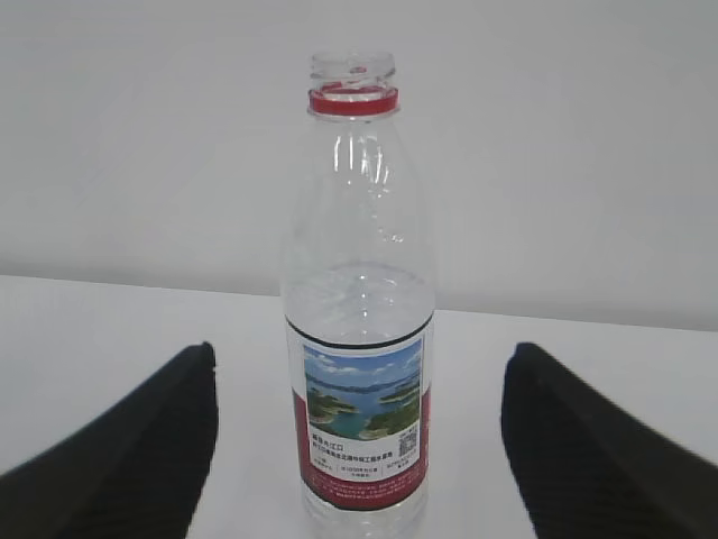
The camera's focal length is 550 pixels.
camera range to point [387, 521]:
254 mm.
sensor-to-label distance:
219 mm.
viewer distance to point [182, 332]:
429 mm.
